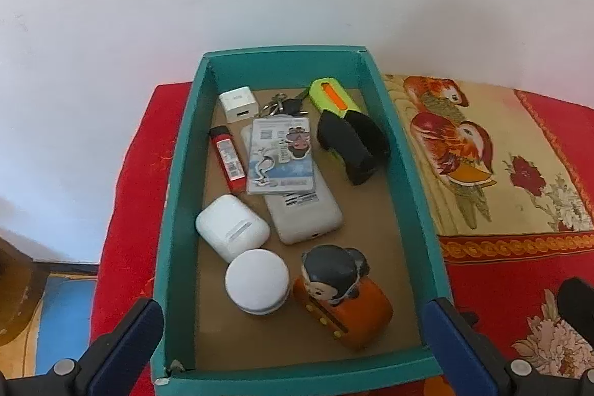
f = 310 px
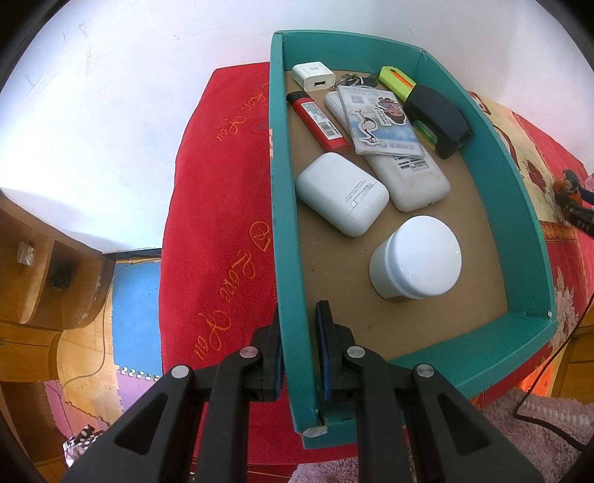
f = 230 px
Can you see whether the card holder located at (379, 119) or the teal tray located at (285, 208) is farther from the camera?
the card holder
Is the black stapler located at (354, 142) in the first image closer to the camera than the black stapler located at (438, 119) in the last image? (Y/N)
N
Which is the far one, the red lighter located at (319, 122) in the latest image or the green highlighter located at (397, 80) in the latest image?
the green highlighter
